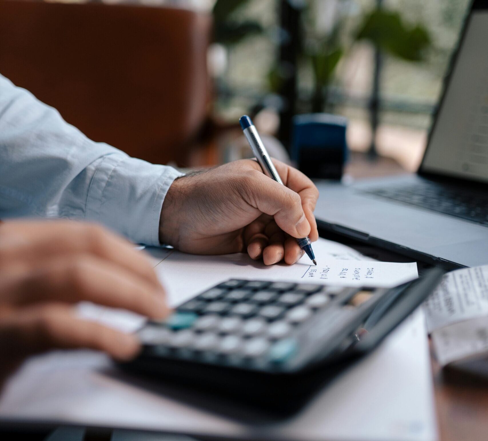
A string stretched from the teal calculator key located at (181, 320) to the pen located at (268, 169) would measure 0.233 m.
The teal calculator key located at (181, 320) has a depth from the camera of 0.381 m.
The distance between the lens and the shirt cuff is 0.582 m.
The scene depth at the pen located at (268, 169) is 0.587 m.
Looking at the white paper located at (299, 272) and the calculator, the one further back is the white paper.
The depth of the surface at (298, 339) is 0.355 m.
